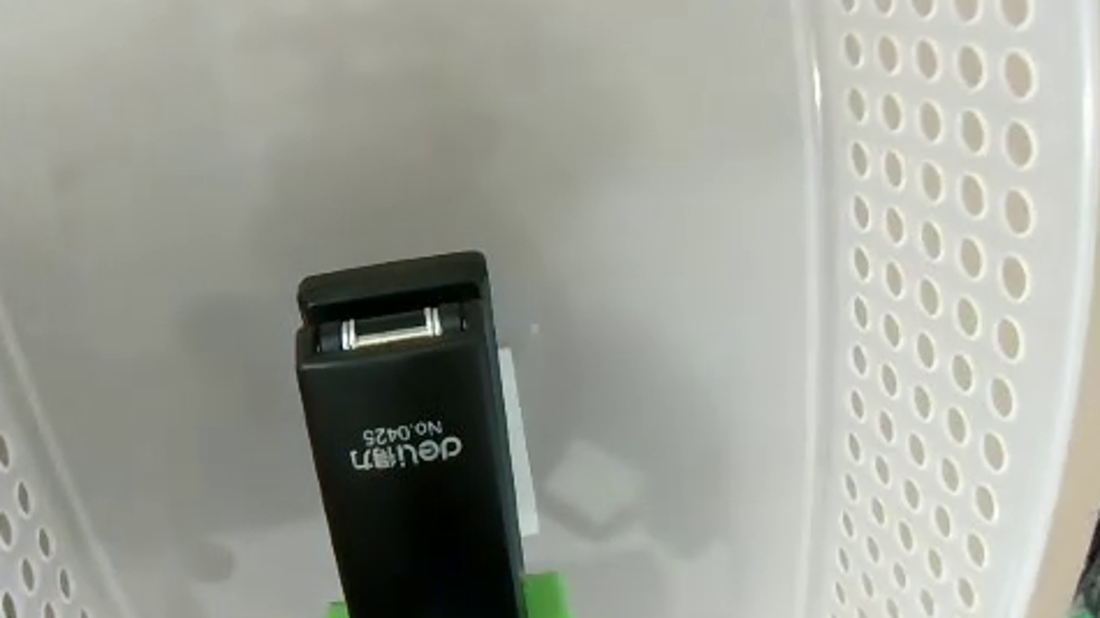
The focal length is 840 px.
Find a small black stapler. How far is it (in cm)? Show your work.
Position in the image: (420, 556)
Edge pixels: (341, 585), (522, 559)
Size in pixels = √((522 - 341)² + (585 - 559)²) = 183 px
Real size ≈ 2.7 cm
Distance = focal length · real size / size in pixels = 840 · 2.7 / 183 = 12.4 cm
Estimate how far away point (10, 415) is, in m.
0.171
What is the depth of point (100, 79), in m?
0.146
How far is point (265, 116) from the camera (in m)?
0.154
